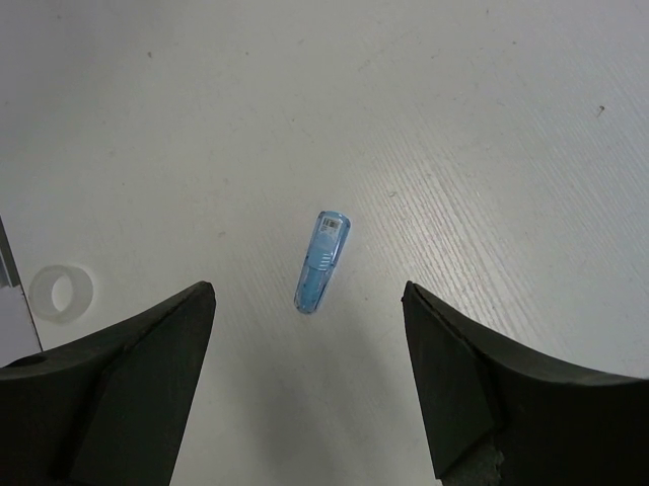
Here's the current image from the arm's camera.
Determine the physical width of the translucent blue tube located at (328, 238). Somewhere near 2.4 centimeters.
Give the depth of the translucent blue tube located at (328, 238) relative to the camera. 32.3 centimeters from the camera.
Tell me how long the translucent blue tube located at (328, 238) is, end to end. Probably 8.5 centimeters.
